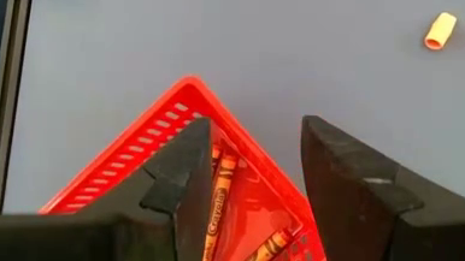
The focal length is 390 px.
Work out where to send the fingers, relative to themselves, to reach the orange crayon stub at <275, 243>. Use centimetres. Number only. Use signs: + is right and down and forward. (2, 12, 8)
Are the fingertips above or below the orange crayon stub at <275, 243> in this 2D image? above
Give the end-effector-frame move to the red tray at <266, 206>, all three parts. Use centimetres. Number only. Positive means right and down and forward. (2, 10, 10)
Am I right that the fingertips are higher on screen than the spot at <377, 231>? yes
